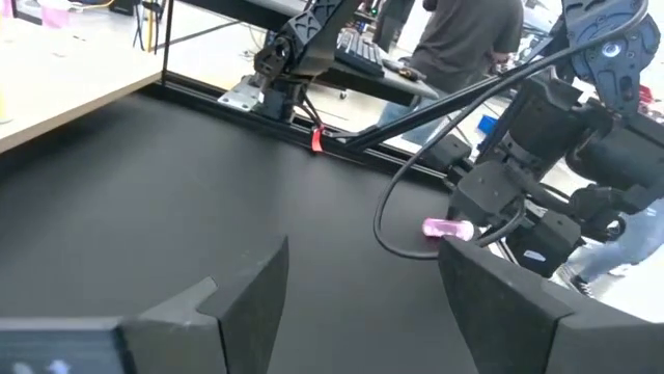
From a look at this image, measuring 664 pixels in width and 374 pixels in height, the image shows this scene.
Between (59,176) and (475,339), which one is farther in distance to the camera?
(59,176)

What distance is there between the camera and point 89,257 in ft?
0.803

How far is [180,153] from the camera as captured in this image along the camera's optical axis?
394mm

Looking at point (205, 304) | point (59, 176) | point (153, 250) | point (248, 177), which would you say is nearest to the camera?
point (205, 304)

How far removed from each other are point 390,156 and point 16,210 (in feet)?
1.508

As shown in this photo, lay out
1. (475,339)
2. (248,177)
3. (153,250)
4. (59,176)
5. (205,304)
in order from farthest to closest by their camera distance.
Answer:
(248,177)
(59,176)
(153,250)
(475,339)
(205,304)

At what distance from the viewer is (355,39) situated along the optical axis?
100.8cm

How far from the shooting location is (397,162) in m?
0.550

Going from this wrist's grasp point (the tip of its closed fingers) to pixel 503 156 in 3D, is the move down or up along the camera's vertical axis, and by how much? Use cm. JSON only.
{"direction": "up", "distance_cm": 5.4}

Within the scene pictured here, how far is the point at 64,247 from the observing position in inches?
9.61

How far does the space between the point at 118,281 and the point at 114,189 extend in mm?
110

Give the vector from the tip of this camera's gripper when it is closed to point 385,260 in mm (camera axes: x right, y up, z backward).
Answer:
(44, -56, -250)

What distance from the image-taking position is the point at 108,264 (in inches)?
9.65

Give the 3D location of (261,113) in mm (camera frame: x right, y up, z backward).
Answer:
(-113, 118, -519)

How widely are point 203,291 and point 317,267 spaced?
254 millimetres

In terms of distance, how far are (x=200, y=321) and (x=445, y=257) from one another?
0.072 meters

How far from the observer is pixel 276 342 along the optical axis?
24.0cm

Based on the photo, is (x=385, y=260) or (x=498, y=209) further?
(x=385, y=260)

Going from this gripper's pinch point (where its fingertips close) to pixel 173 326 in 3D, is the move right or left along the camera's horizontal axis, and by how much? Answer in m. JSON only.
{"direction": "left", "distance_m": 0.032}

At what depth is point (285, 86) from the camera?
503 mm

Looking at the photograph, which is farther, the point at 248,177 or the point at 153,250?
the point at 248,177

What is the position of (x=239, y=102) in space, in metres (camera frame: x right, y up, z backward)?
(-0.150, 0.137, -0.525)

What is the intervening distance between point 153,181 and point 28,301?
0.504 feet

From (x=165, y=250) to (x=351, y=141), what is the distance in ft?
1.088

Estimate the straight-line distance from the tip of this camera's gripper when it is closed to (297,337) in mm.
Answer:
170

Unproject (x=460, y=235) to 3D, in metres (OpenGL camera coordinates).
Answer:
(0.161, -0.058, -0.432)

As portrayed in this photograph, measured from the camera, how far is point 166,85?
0.497m
